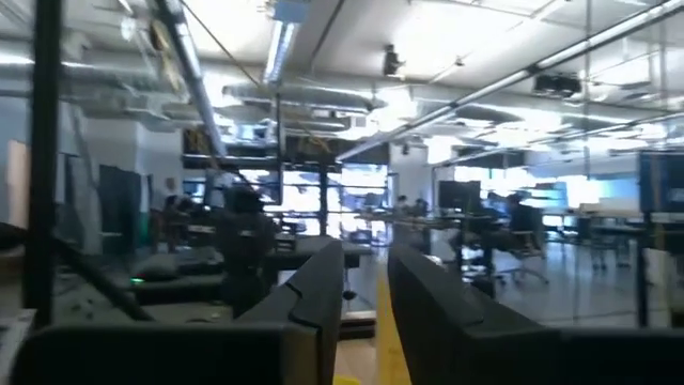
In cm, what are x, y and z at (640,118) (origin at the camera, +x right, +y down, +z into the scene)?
(387.4, -97.9, 442.0)

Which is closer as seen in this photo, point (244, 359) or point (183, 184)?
point (244, 359)

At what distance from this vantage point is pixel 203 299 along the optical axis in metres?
1.017

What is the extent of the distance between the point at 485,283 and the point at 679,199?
2.125 m

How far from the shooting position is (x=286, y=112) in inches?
193.28

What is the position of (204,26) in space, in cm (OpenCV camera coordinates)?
(-139.5, -173.2, 355.3)

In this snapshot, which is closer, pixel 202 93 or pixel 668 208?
pixel 668 208

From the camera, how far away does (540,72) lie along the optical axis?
4205 mm

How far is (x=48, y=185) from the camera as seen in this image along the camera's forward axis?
616 millimetres

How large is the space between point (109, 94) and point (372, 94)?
350.7 cm

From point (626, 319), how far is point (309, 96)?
171.81 inches

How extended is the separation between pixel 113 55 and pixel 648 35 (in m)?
5.824

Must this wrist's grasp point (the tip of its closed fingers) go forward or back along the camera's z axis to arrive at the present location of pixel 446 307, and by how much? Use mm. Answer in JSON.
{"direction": "back", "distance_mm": 44}

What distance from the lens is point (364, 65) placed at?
4397 millimetres

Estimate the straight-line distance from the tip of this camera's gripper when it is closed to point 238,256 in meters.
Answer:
0.521

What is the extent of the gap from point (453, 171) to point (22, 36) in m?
5.369

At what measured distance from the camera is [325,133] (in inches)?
199.29

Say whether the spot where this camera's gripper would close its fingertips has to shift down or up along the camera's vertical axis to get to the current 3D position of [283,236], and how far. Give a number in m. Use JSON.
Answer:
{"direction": "down", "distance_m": 0.062}

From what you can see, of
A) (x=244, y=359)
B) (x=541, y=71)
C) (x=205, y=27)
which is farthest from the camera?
(x=541, y=71)

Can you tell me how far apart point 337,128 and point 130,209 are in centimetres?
297.7

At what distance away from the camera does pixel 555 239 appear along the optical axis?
4.700m

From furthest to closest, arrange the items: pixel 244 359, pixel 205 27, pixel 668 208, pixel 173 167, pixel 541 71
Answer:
pixel 173 167 > pixel 541 71 > pixel 205 27 > pixel 668 208 > pixel 244 359

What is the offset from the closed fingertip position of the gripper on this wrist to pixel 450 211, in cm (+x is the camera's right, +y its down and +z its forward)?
(150.4, 21.4, 464.4)

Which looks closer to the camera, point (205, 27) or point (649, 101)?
point (205, 27)

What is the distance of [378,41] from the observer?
3851 millimetres

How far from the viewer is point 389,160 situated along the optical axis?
5144mm

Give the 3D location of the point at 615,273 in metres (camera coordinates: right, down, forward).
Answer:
(3.876, 1.112, 4.833)
